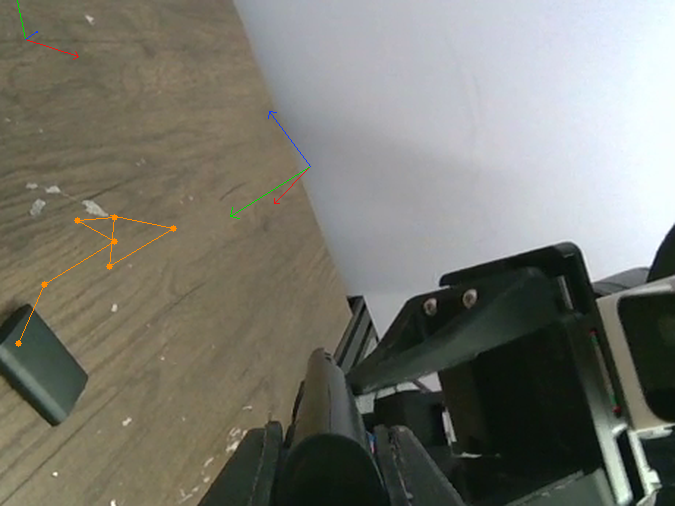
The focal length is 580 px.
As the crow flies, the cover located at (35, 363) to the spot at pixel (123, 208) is 15.3 cm.
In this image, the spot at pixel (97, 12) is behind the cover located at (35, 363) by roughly 14.8 cm.
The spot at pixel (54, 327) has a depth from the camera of 34.4 cm.
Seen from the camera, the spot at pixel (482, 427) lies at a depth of 23.4 cm.
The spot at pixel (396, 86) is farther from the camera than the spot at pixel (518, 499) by 59.3 cm.
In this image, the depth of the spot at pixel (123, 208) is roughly 43.3 cm.
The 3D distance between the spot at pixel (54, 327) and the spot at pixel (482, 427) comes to 25.7 cm.
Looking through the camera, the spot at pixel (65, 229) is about 37.2 cm away.
